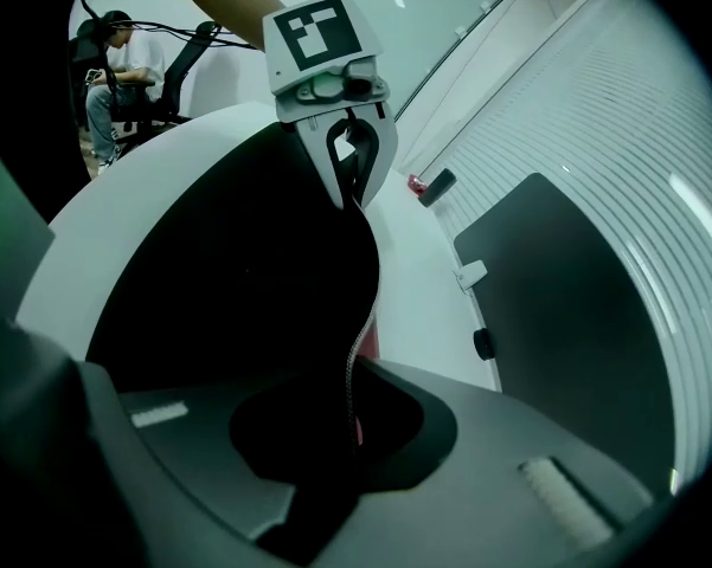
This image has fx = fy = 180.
Pixel (412, 149) sits 148.3 centimetres from the camera.
The estimated distance from pixel (496, 378) to pixel (412, 149) is 197.9 centimetres.
Pixel (395, 174) and pixel (457, 139) are 27.1 centimetres apart.
Looking at pixel (457, 139) and pixel (408, 173), the one further back is pixel (408, 173).
The distance between the camera and pixel (418, 127) comes out to 127.5 centimetres.
Pixel (395, 174) lies at roughly 48.9 centimetres from the camera.
From pixel (408, 173) to pixel (418, 127) it is 47.9 centimetres.
